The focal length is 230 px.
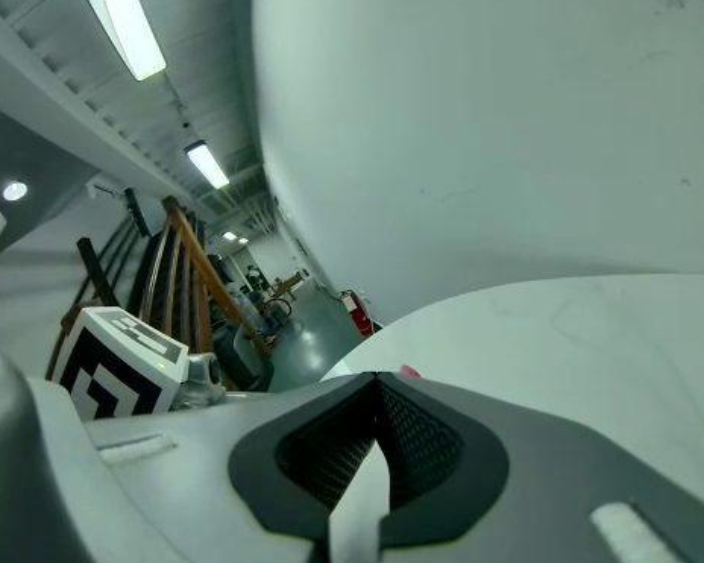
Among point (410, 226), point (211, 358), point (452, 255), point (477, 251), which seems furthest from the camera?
point (410, 226)

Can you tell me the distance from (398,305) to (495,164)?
0.965m

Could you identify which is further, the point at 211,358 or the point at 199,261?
the point at 199,261

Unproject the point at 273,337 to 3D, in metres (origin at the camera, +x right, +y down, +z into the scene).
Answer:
(-1.121, 0.806, 3.240)

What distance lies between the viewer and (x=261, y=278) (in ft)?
13.082

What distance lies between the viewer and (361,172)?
2.413 ft

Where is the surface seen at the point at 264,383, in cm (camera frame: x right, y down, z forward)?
(-87.3, 100.9, 217.2)

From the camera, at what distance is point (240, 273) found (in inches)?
156.47

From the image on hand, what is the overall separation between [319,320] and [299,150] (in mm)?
2347

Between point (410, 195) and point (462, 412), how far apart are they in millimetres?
593

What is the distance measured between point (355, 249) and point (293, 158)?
0.738 metres

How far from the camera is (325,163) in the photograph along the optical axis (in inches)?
38.04

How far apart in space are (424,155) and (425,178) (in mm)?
57

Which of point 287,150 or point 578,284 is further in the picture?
point 287,150

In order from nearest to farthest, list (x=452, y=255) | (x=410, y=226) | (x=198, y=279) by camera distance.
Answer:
(x=452, y=255) < (x=410, y=226) < (x=198, y=279)

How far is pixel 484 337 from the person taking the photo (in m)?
0.308

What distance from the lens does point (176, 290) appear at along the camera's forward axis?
175.6cm

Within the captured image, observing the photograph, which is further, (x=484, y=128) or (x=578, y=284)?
(x=484, y=128)

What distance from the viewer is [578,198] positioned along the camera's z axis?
0.725ft

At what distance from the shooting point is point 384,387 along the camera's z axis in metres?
0.099

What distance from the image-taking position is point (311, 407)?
8.3 cm

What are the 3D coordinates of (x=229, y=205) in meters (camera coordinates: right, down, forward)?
(-2.117, -1.262, 3.645)

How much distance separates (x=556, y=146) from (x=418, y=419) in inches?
14.47
